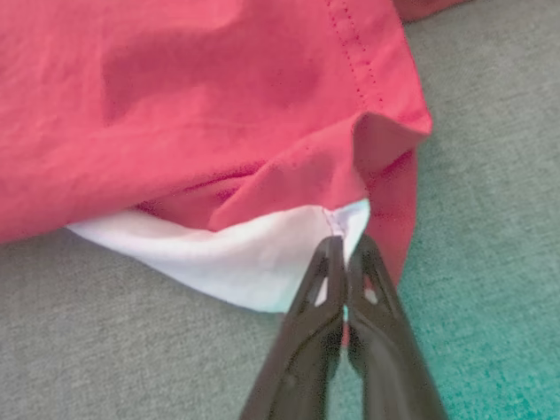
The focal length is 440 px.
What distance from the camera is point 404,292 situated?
0.11 m

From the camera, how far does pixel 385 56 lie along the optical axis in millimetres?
124

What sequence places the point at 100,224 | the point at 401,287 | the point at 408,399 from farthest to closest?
the point at 100,224
the point at 401,287
the point at 408,399

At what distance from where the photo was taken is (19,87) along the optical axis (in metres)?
0.15

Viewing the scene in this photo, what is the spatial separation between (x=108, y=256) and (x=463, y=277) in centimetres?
10.3

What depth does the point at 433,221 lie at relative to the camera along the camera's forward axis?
11.3 centimetres

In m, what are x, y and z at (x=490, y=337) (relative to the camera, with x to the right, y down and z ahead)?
(0.050, 0.030, 0.097)

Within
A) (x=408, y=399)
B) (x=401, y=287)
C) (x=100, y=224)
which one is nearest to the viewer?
(x=408, y=399)

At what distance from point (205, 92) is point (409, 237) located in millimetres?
72

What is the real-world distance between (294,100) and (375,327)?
7.8 centimetres

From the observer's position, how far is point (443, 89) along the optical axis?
0.433 feet

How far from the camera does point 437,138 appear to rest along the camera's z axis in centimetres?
12.5

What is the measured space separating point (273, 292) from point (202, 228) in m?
0.03

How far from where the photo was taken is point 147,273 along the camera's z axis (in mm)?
132

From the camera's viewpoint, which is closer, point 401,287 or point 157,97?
point 401,287

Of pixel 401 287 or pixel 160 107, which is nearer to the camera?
pixel 401 287

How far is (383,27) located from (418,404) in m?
0.10

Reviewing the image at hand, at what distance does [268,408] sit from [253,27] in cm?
10.6

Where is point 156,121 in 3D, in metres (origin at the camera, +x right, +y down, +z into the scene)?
(-0.035, -0.025, 0.133)

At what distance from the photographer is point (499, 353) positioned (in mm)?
96

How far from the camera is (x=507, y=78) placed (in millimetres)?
127

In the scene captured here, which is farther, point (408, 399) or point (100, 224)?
point (100, 224)

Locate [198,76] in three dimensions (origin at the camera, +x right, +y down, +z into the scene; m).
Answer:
(-0.024, -0.039, 0.133)
